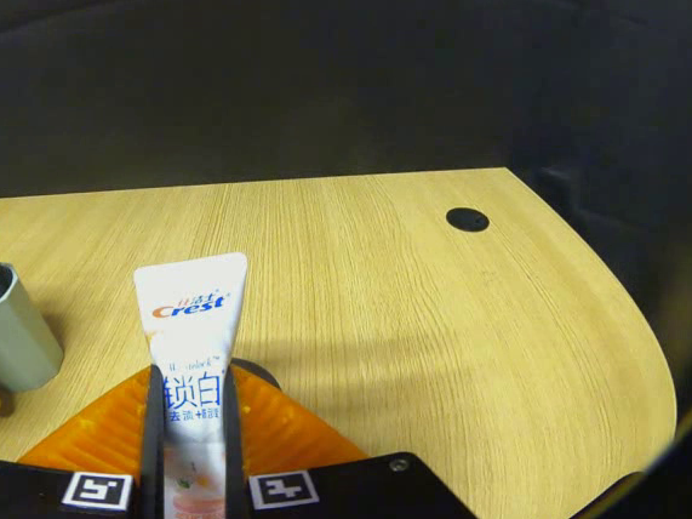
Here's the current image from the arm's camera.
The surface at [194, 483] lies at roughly ten centimetres from the camera.
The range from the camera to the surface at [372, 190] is forty-seven centimetres.
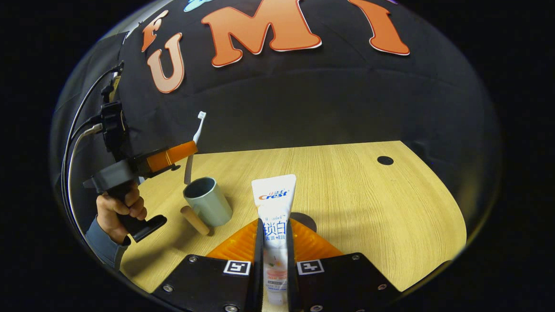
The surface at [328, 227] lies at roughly twenty-two centimetres from the camera.
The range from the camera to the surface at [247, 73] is thirty-nine centimetres.
